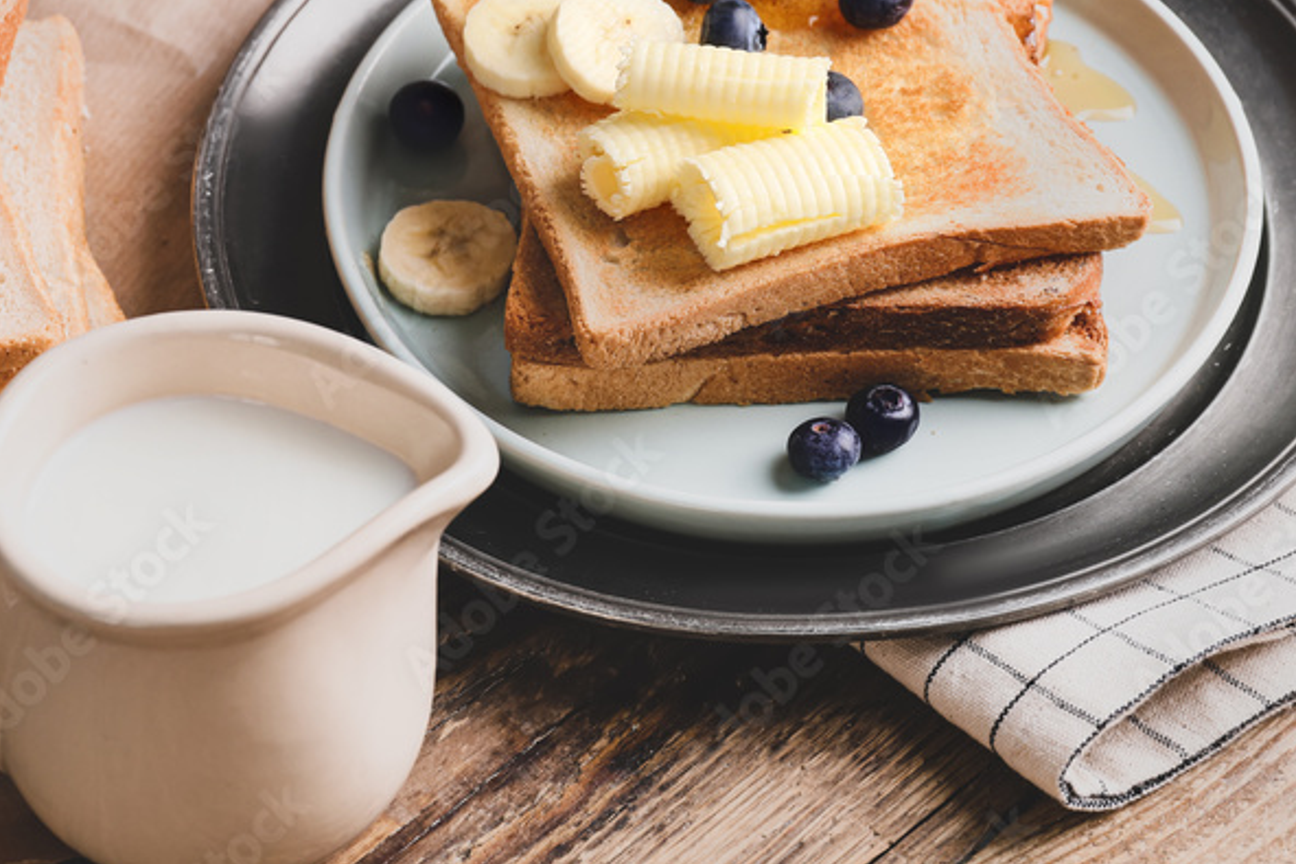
The white ceramic plate @ (751, 440) has a depth from the camera of 48.8cm.
From the lens, the brown parchment paper @ (156, 25) is about 57.2cm away.
The banana slice @ (447, 257) appears at a camera distance of 50.8cm.
The distance between the camera and the spot at pixel (524, 300) comes out to 49.5cm.
The straight-line distance between the white ceramic plate @ (751, 440) and the banana slice @ (447, 257) is 8.1cm.
Looking through the camera, the spot at pixel (1211, 587) is about 46.8cm away.
